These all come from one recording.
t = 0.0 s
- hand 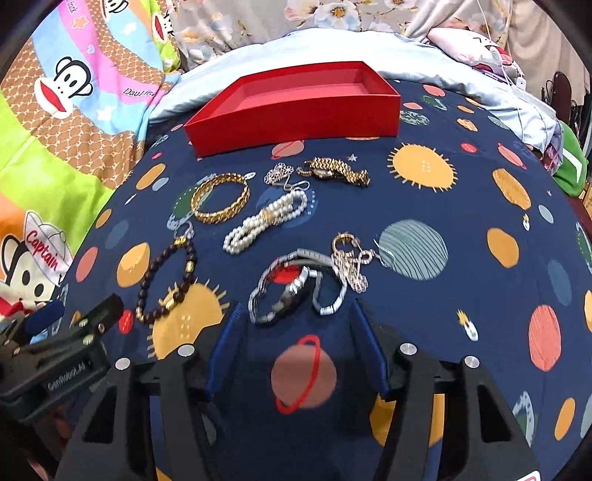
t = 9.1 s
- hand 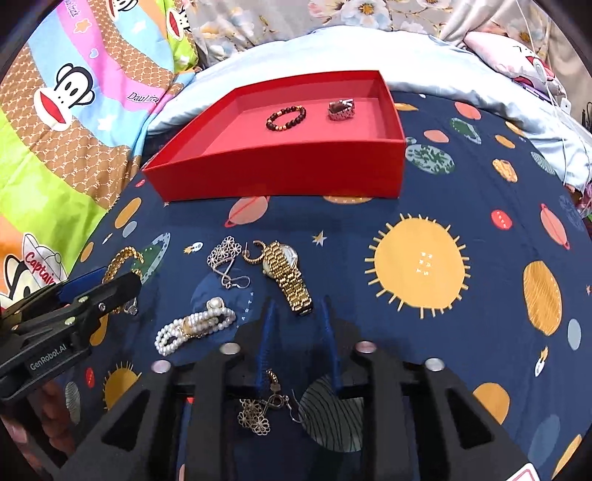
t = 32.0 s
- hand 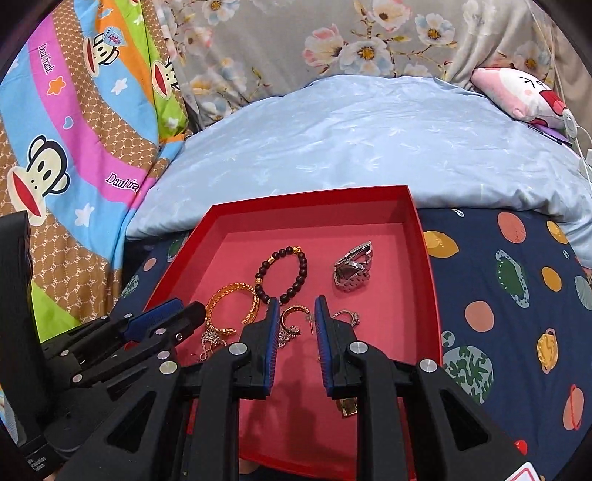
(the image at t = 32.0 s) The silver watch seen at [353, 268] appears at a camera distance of 0.192 m.
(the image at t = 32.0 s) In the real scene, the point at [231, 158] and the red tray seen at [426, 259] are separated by 0.421 m, point to point.
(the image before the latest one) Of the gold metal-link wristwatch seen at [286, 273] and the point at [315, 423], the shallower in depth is the point at [315, 423].
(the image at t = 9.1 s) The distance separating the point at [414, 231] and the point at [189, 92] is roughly 0.627 m.
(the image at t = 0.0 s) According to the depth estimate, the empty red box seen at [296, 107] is 0.199 m from the camera.
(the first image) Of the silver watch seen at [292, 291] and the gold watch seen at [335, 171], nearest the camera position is the silver watch.
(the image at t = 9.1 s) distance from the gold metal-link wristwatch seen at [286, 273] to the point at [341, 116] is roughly 0.220 m
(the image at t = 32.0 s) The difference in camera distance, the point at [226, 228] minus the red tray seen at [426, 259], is 0.157 m.
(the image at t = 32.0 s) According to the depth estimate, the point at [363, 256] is 0.214 m from the camera.
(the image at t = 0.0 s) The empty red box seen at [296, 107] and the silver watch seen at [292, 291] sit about 0.182 m from each other.
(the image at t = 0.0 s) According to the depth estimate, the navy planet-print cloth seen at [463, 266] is 0.124 m from the camera.
